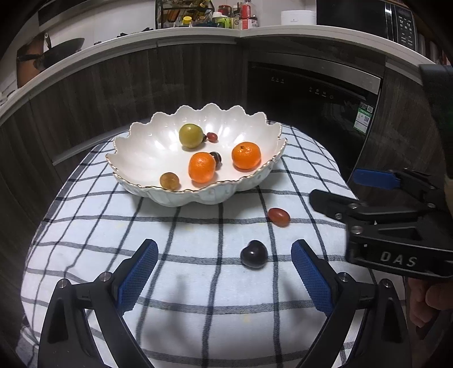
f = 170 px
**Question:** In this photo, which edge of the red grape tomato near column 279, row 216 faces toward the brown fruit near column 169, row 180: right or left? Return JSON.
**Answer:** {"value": "left"}

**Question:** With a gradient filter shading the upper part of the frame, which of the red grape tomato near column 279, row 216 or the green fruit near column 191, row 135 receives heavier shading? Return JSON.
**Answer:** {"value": "the green fruit"}

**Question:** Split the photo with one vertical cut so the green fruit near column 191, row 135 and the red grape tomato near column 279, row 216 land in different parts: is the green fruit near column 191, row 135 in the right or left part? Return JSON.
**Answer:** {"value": "left"}

